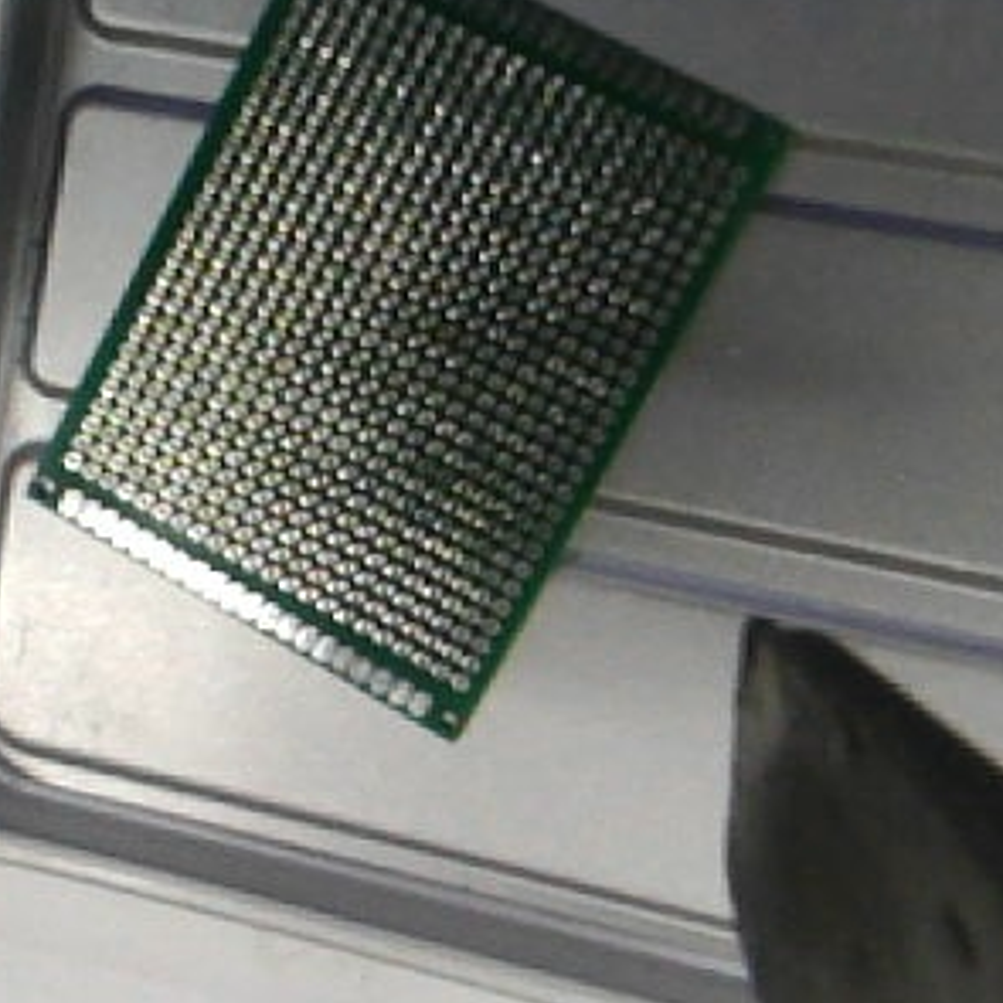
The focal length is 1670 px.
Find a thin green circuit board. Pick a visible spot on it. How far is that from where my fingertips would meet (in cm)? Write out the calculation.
Where the fingertips would meet: at (311, 777), depth ≈ 11.7 cm
Thin green circuit board: at (450, 229), depth ≈ 19.4 cm
Forward = object depth − fingertip depth = 19.4 − 11.7 = 7.7 cm
Right of the fingertips ≈ 1.8 cm
Down from the fingertips ≈ -4.2 cm
Distance = √(forward² + right² + down²) = √(7.7² + 1.8² + (-4.2)²) = 9.0 cm
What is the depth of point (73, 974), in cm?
21.2
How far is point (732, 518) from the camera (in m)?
0.190
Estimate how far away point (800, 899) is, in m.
0.103
